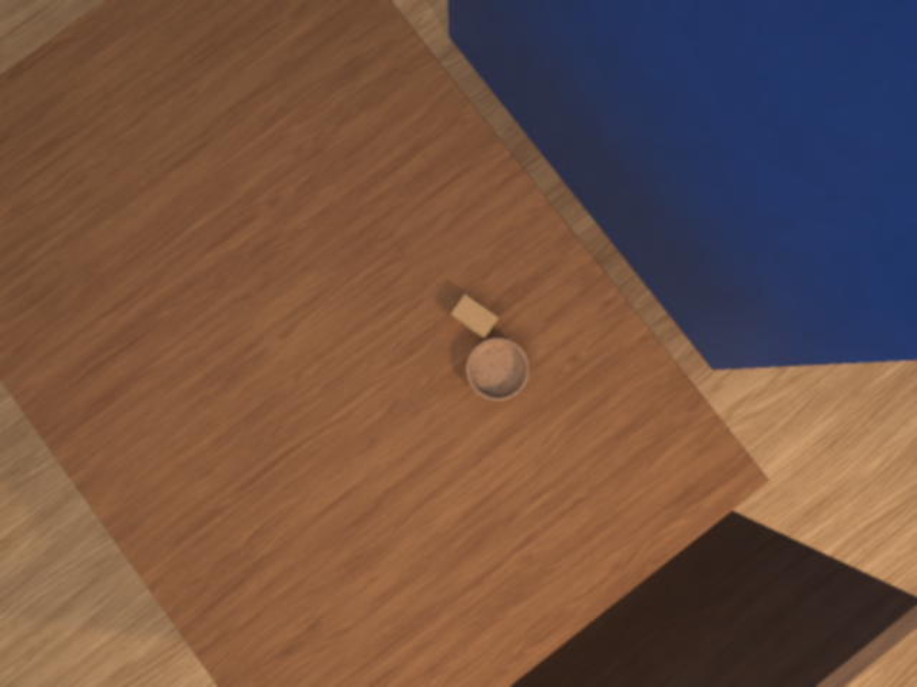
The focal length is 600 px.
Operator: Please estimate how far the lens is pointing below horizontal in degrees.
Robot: 86°
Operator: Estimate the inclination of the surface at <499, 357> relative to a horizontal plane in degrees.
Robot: 0°
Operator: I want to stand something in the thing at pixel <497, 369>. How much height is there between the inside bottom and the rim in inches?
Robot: 0.7 inches
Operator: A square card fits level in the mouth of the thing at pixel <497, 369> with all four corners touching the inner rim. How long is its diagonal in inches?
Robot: 3.2 inches
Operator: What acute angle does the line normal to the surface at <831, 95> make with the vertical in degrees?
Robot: 90°
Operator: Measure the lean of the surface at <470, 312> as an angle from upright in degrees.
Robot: 90°
